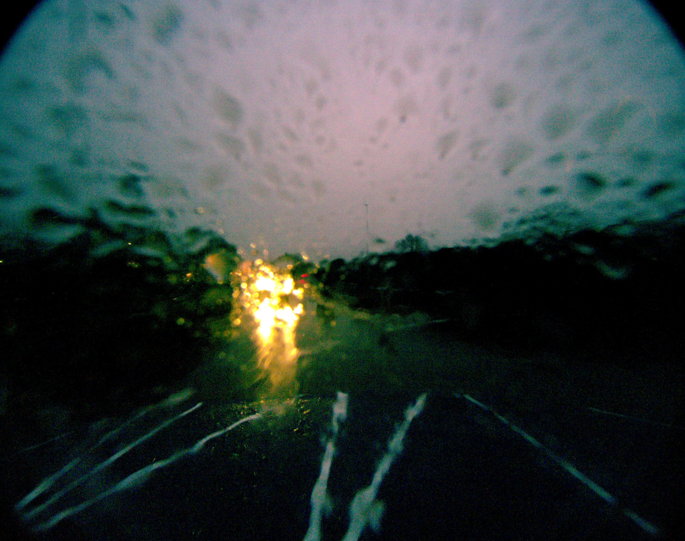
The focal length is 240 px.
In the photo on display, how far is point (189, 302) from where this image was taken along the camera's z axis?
9119mm

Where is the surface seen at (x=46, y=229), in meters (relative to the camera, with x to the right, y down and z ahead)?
(-18.19, -2.64, 14.71)

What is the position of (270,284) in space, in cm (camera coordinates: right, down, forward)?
(-427, 67, 1400)

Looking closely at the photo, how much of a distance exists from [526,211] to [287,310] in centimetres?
4168

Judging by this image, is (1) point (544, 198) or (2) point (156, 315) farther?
(1) point (544, 198)

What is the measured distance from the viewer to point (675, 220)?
81.2 feet

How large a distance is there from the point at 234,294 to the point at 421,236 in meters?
68.0

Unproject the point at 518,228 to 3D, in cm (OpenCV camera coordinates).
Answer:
(2584, -669, 3565)

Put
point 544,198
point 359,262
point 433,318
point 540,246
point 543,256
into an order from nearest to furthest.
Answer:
point 433,318 < point 543,256 < point 540,246 < point 359,262 < point 544,198

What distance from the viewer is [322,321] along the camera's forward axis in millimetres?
14469

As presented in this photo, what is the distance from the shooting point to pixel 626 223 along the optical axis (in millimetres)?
43509

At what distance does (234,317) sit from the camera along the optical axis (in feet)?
28.7

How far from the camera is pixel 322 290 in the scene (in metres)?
14.4

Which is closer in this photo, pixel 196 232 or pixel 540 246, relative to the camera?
pixel 540 246

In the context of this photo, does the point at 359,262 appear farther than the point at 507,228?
No

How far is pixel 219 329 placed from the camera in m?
6.82

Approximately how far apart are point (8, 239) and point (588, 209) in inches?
2085

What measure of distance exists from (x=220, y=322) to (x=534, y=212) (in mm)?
45798

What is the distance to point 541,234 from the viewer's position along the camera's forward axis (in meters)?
40.7

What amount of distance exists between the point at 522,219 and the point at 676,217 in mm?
14528

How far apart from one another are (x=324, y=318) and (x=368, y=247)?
10882 mm

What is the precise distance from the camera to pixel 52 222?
45.6 ft

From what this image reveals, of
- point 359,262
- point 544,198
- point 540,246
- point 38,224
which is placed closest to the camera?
point 540,246
